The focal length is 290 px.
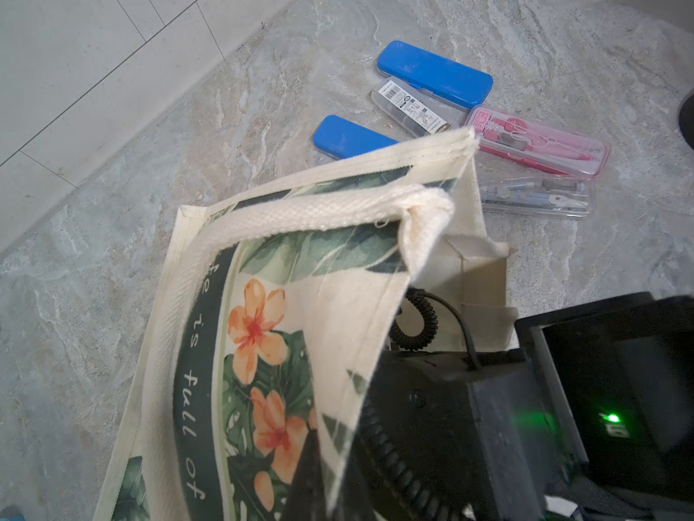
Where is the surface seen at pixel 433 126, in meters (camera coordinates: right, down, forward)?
(0.110, -0.161, 0.392)

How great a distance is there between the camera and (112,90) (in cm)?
42.7

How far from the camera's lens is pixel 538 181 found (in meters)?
0.365

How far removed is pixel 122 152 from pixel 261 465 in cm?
54.0

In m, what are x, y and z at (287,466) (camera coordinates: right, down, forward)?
(-0.020, 0.065, 0.094)

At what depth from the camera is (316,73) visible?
18.18 inches

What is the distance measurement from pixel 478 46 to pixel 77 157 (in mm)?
629

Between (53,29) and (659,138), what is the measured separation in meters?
0.744

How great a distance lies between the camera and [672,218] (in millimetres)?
338

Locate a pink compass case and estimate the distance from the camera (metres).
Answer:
(541,145), 0.374 metres

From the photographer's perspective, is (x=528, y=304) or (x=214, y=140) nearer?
(x=528, y=304)

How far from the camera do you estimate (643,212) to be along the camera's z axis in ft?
1.126

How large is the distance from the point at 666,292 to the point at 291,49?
570 millimetres

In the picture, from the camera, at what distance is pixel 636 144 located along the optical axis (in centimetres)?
37.0

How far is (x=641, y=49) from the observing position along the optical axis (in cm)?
41.2

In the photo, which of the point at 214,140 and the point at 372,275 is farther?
the point at 214,140

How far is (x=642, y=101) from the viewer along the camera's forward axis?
15.26 inches
